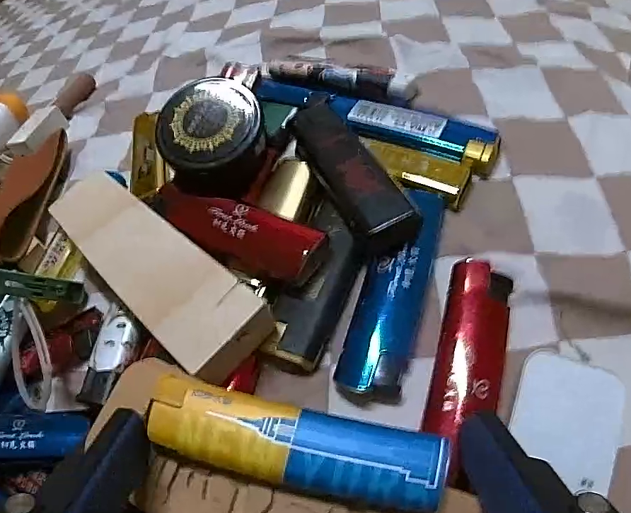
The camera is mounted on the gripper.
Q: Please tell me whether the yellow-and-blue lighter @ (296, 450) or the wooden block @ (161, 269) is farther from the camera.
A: The wooden block
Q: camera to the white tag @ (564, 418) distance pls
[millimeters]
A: 107 mm
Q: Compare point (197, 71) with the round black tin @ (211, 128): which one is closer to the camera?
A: The round black tin @ (211, 128)
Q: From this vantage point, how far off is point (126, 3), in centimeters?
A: 39.7 cm
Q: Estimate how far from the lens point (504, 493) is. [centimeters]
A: 7.9 cm
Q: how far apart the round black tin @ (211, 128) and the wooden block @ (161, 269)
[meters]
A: 0.066 m
